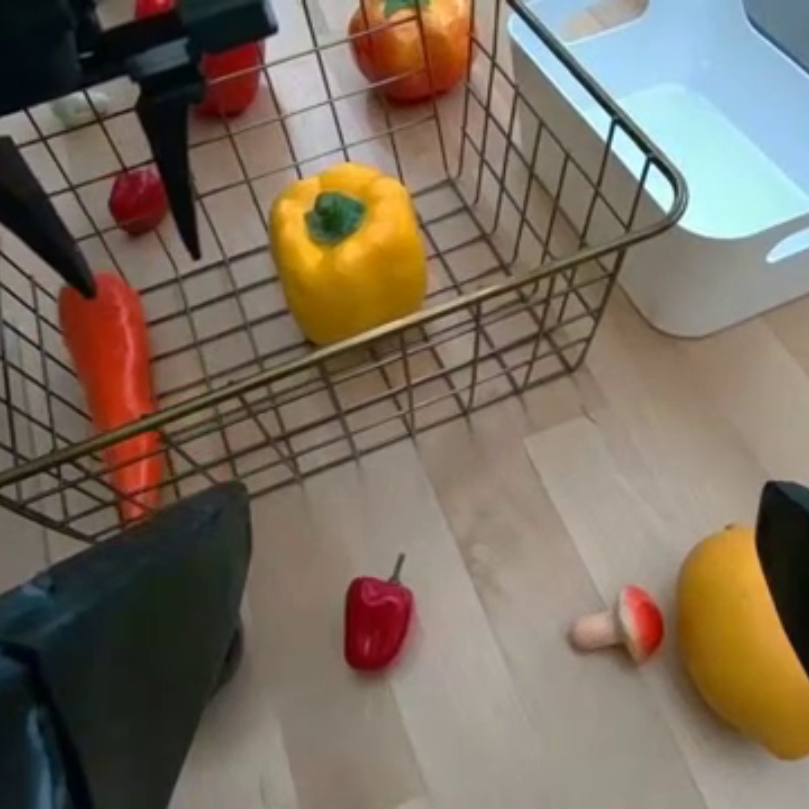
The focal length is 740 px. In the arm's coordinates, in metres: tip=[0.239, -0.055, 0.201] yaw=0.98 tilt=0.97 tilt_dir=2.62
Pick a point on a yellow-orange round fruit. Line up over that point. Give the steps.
Yellow-orange round fruit: at (735, 650)
Going straight down, the gripper lands at: (519, 764)
Offset right in the image ≈ 0.078 m
Offset up in the image ≈ 0.028 m
Image right, in the arm's axes = (cos(yaw), sin(yaw)) = (cos(0.98), sin(0.98)) = (0.557, 0.830)
Image up, in the arm's axes = (-sin(yaw), cos(yaw)) = (-0.830, 0.557)
Move = offset right * image right + offset up * image up = 0.078 * (0.557, 0.830) + 0.028 * (-0.830, 0.557) = (0.020, 0.080) m
Goal = tip + move = (0.239, -0.055) + (0.020, 0.080) = (0.259, 0.025) m
Distance to move = sqrt(0.020^2 + 0.080^2) = 0.082 m
Already lined up (within 0.02 m)? 0.082 >= 0.02, so no
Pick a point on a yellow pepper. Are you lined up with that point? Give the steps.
Yellow pepper: at (347, 221)
Going straight down, the gripper lands at: (519, 764)
Offset right in the image ≈ -0.062 m
Offset up in the image ≈ 0.207 m
Image right, in the arm's axes = (cos(yaw), sin(yaw)) = (cos(0.98), sin(0.98)) = (0.557, 0.830)
Image up, in the arm's axes = (-sin(yaw), cos(yaw)) = (-0.830, 0.557)
Move = offset right * image right + offset up * image up = -0.062 * (0.557, 0.830) + 0.207 * (-0.830, 0.557) = (-0.206, 0.064) m
Goal = tip + move = (0.239, -0.055) + (-0.206, 0.064) = (0.033, 0.009) m
Distance to move = sqrt((-0.206)^2 + 0.064^2) = 0.216 m
Lined up (within 0.02 m)? 0.216 >= 0.02, so no
